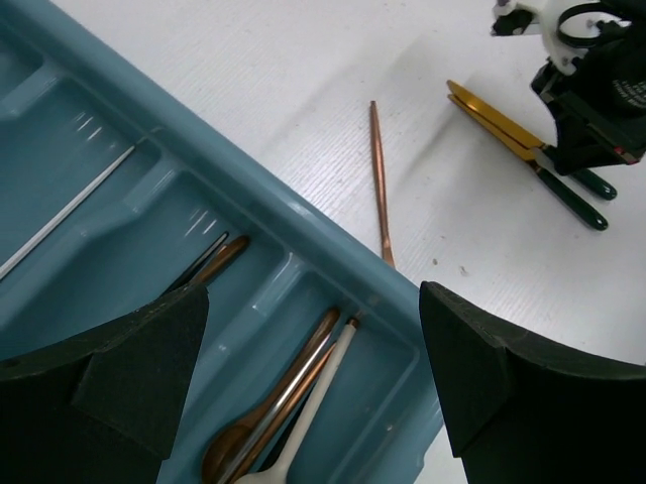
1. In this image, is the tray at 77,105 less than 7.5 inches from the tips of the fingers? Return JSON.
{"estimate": false}
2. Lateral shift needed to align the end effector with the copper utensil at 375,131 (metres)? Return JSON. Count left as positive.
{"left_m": -0.054}
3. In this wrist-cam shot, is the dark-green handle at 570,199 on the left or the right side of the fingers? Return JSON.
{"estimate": "right"}
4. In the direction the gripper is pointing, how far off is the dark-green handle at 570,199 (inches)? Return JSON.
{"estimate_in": 7.4}
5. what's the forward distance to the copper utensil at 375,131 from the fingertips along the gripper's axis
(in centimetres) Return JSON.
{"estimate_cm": 23.5}
